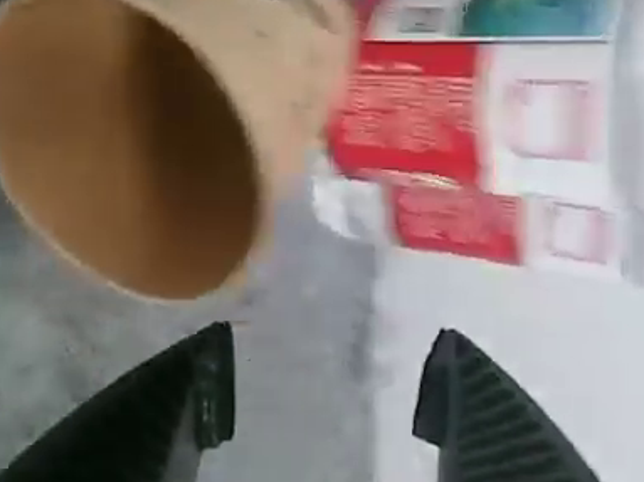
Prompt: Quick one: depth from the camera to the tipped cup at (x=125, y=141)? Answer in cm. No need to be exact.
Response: 20 cm.

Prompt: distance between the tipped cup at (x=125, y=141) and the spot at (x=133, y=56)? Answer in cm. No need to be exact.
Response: 2 cm.

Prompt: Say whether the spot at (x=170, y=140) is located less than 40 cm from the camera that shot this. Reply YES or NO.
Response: YES.

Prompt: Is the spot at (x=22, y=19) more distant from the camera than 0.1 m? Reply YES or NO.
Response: YES.

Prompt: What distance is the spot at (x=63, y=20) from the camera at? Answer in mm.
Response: 179 mm.

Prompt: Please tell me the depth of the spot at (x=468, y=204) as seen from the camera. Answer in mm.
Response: 264 mm.

